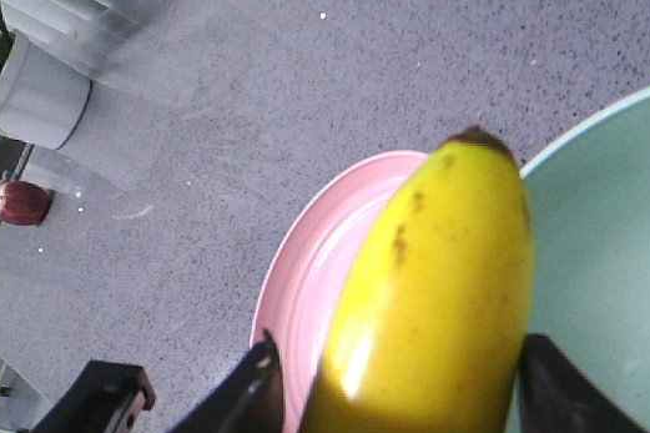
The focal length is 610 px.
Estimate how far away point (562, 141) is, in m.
0.204
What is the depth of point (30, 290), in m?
0.895
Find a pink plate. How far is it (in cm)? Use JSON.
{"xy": [308, 270], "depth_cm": 42.8}
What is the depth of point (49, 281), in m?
0.849
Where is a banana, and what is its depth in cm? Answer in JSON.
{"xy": [403, 423], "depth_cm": 9.1}
